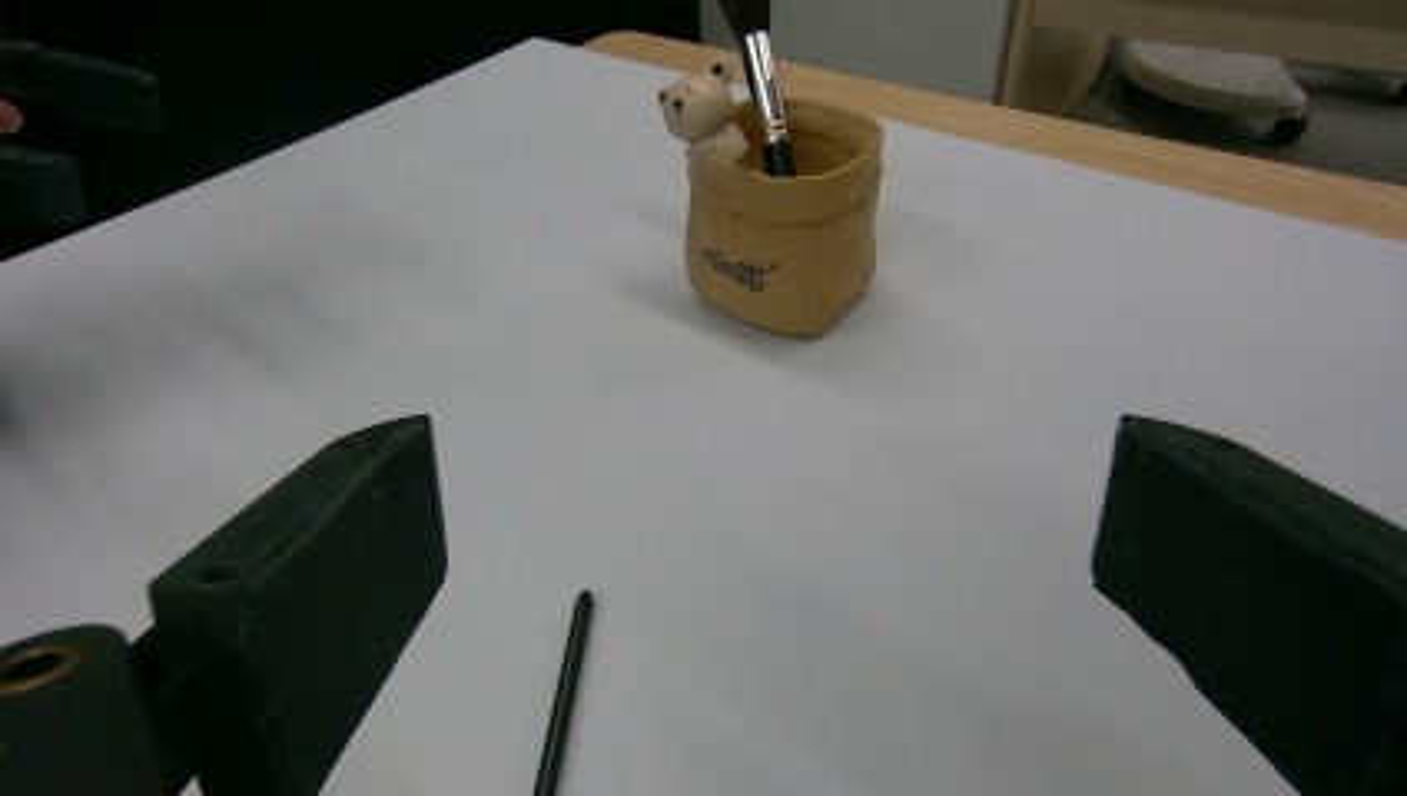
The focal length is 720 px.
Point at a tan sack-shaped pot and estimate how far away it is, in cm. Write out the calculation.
Position in the image: (778, 240)
Edges: (692, 211), (874, 224)
Size in the image = √((874 − 692)² + (224 − 211)²) = 182 px
Real size ≈ 7.4 cm
Depth = focal length × real size / size in the image = 720 × 7.4 / 182 = 29.3 cm
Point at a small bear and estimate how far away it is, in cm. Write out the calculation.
Position in the image: (695, 101)
Edges: (690, 74), (710, 155)
Size in the image = √((710 − 690)² + (155 − 74)²) = 83 px
Real size ≈ 3.0 cm
Depth = focal length × real size / size in the image = 720 × 3.0 / 83 = 26.0 cm
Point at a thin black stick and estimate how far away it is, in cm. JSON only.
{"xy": [555, 747], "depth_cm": 19.7}
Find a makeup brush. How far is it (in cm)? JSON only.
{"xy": [754, 41], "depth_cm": 29.7}
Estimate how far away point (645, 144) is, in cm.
46.5
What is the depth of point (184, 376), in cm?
33.6
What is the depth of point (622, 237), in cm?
38.7
